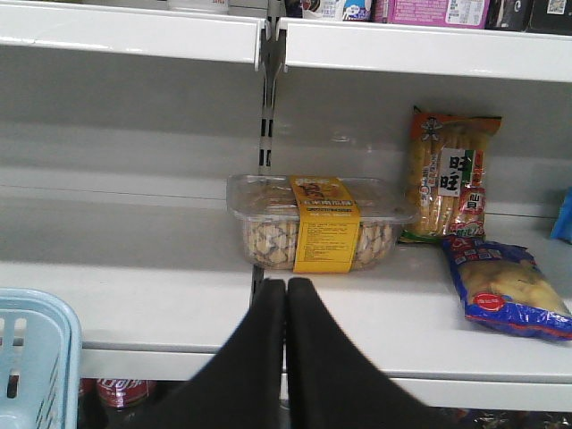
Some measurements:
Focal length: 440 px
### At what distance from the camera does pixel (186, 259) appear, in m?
0.582 meters.

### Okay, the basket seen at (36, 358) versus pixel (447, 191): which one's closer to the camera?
The basket seen at (36, 358).

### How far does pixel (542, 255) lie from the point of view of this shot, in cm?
66.1 centimeters.

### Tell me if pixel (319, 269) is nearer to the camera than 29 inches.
Yes.

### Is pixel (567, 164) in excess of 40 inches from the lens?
No.

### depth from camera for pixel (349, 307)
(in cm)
50.0 centimeters.

